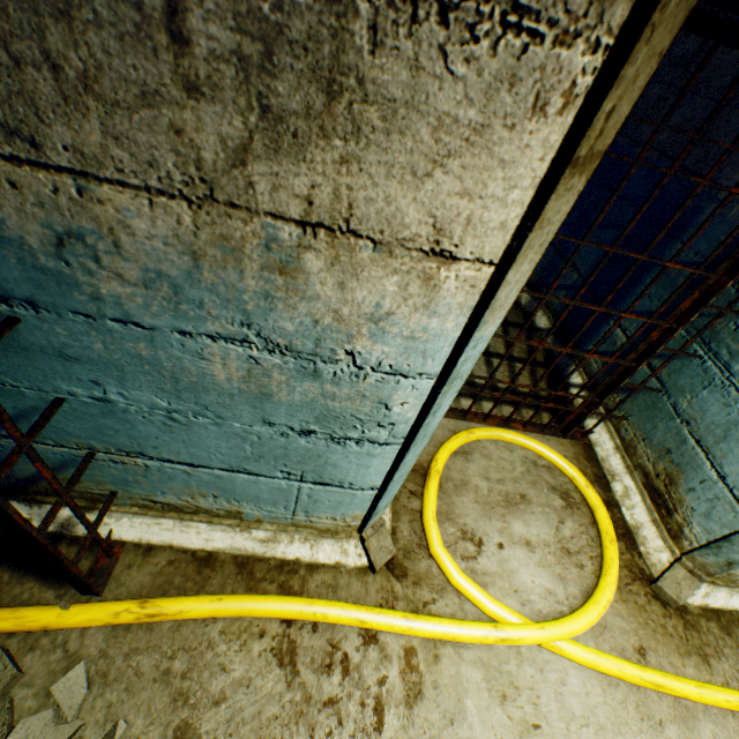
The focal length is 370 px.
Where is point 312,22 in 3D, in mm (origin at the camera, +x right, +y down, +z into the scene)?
(-76, -461, 490)

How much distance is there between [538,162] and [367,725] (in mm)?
1916

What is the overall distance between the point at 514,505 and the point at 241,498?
1604 mm

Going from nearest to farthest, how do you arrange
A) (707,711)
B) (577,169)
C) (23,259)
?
(577,169), (23,259), (707,711)

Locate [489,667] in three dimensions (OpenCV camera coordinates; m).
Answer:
(0.53, 1.32, 1.64)

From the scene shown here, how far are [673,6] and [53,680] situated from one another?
2361mm

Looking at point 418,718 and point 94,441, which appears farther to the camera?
point 418,718

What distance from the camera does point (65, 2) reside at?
0.49m

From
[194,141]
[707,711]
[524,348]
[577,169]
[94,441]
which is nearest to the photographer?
[194,141]

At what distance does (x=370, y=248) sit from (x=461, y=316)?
27cm

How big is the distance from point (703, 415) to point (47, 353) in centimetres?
292

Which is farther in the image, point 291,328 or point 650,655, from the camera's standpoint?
point 650,655

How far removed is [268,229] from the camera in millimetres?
695

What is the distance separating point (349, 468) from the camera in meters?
1.31

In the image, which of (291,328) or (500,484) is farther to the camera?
(500,484)

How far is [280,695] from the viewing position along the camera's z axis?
1423 millimetres

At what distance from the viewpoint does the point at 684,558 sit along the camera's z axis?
2.02m

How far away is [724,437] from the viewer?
1933 millimetres

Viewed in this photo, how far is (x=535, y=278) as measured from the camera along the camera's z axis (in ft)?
12.6

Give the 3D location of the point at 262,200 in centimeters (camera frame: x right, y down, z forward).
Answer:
(-19, -30, 66)

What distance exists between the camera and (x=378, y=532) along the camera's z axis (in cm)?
178

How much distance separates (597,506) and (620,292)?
1598 mm

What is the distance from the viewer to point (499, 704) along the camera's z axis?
1.56 metres
